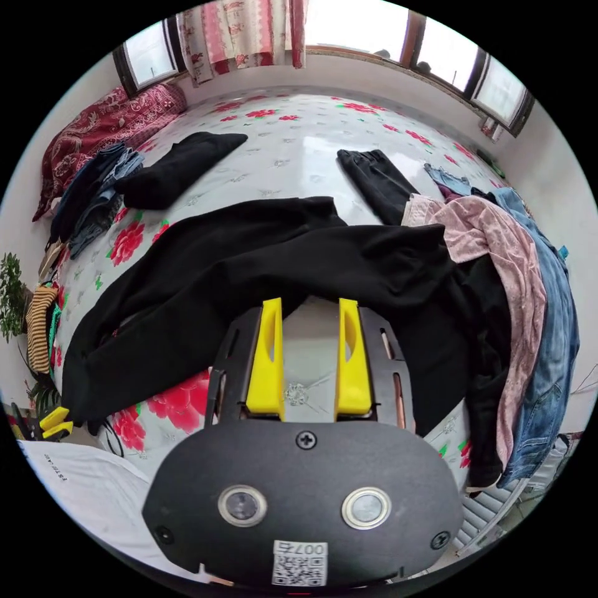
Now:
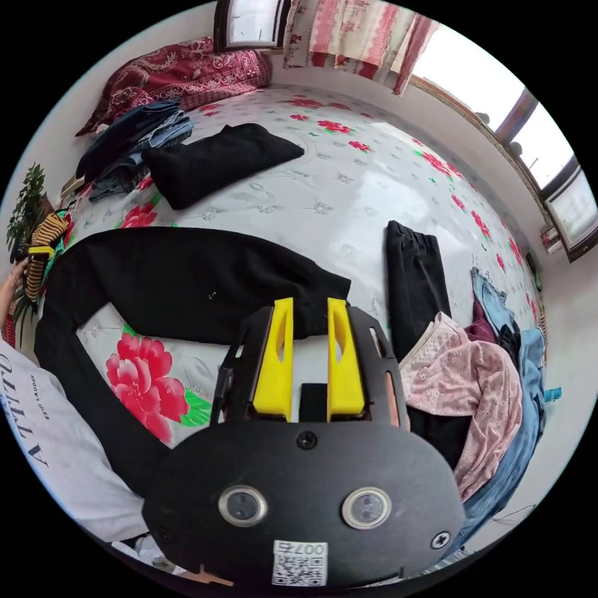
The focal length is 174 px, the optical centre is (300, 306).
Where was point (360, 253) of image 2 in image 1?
[326, 177]
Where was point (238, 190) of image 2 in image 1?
[208, 178]
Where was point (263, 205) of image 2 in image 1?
[234, 177]
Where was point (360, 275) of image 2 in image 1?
[335, 190]
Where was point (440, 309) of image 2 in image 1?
[410, 193]
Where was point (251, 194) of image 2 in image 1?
[221, 175]
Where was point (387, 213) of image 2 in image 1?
[333, 149]
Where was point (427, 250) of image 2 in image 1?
[377, 160]
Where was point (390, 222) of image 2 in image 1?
[338, 152]
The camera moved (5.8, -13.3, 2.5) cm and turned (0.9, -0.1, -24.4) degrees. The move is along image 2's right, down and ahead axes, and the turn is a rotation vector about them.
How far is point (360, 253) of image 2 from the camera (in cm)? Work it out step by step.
In image 1: (326, 177)
Lens distortion: too large to triangulate
Estimated depth ≈ 30.7 cm
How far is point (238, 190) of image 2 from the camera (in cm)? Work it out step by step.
In image 1: (208, 178)
Lens distortion: too large to triangulate
Estimated depth ≈ 31.8 cm
